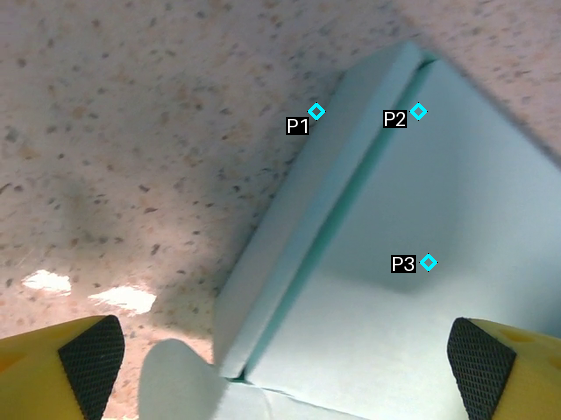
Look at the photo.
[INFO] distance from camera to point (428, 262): 10.4 cm.
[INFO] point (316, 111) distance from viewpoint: 12.3 cm.
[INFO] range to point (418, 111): 9.0 cm.
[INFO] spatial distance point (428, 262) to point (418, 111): 4.5 cm.
